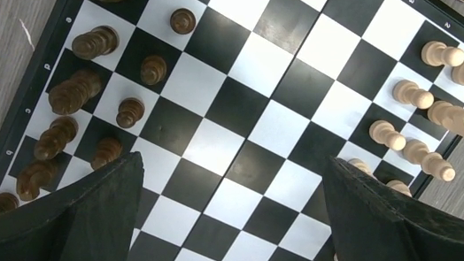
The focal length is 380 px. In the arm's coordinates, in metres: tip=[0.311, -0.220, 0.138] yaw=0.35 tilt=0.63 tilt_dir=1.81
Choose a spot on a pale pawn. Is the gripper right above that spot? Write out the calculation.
Pale pawn: pixel (440, 56)
Going straight down, the gripper lands at: (219, 104)
Gap right in the picture ≈ 0.139 m
Gap up in the picture ≈ 0.031 m
Picture right, in the arm's axes = (cos(yaw), sin(yaw)) = (cos(0.35), sin(0.35)) = (0.939, 0.343)
Picture up, in the arm's axes = (-sin(yaw), cos(yaw)) = (-0.343, 0.939)
Move = gap right × picture right + gap up × picture up = 0.139 × (0.939, 0.343) + 0.031 × (-0.343, 0.939) = (0.120, 0.077) m
Target = tip + move = (0.311, -0.220) + (0.120, 0.077) = (0.431, -0.143) m
Length of the move = √(0.120² + 0.077²) = 0.143 m
Lined up (within 0.02 m)? 0.143 ≥ 0.02, so no
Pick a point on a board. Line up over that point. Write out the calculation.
Board: pixel (294, 57)
Going straight down, the gripper lands at: (219, 104)
Gap right in the picture ≈ 0.049 m
Gap up in the picture ≈ 0.030 m
Picture right, in the arm's axes = (cos(yaw), sin(yaw)) = (cos(0.35), sin(0.35)) = (0.939, 0.343)
Picture up, in the arm's axes = (-sin(yaw), cos(yaw)) = (-0.343, 0.939)
Move = gap right × picture right + gap up × picture up = 0.049 × (0.939, 0.343) + 0.030 × (-0.343, 0.939) = (0.036, 0.045) m
Target = tip + move = (0.311, -0.220) + (0.036, 0.045) = (0.347, -0.175) m
Length of the move = √(0.036² + 0.045²) = 0.058 m
Lined up before moving (within 0.02 m)? 0.058 ≥ 0.02, so no
